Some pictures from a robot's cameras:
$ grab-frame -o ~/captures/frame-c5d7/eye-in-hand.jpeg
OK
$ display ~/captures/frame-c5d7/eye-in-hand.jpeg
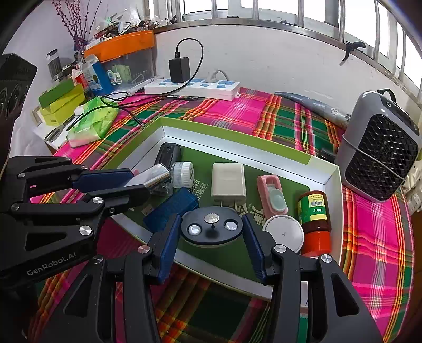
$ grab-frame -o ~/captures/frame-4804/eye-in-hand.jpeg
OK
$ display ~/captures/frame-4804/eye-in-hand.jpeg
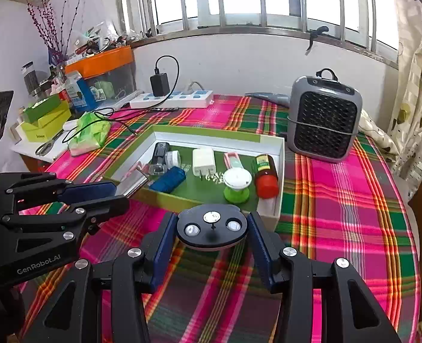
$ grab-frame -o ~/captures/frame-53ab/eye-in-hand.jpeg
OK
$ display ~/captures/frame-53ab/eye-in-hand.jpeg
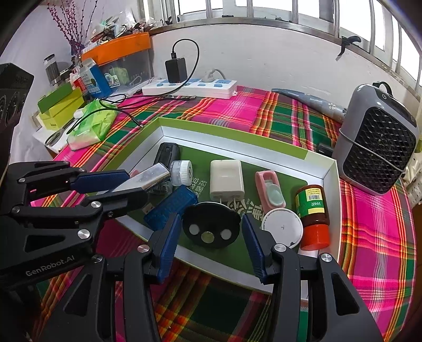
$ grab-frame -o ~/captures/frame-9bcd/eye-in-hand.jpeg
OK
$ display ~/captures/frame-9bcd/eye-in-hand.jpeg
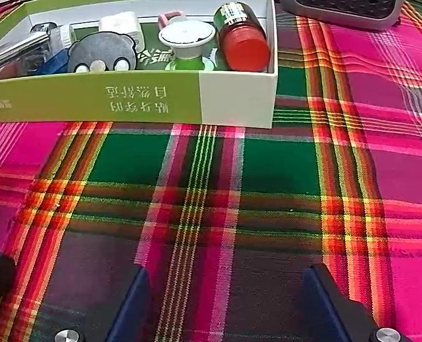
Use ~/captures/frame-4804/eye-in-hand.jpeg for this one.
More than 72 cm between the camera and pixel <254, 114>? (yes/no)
No.

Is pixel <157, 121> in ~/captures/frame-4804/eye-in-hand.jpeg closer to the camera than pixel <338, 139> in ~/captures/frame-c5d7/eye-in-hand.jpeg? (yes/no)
No.

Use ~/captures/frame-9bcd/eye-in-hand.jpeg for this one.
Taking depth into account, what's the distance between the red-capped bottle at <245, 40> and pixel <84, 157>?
11.3 cm.

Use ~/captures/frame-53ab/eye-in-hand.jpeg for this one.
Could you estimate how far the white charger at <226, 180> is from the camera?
15.2 cm.

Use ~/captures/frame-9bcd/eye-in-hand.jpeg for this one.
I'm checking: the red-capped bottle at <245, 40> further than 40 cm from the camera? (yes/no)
No.

